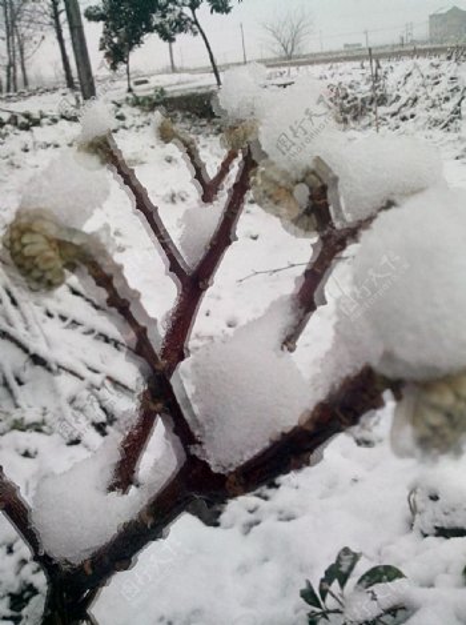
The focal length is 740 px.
depth from camera for the tree branch at (233, 483)
Answer in a sentence.
The camera sees the tree branch at (233, 483) at a depth of 31.3 cm.
1 cm wide hole, the tree branch at (233, 483) pass or not
no
Find the depth of the fuzzy bud at (40, 249). Answer in a sentence.
The fuzzy bud at (40, 249) sits 29.6 cm from the camera.
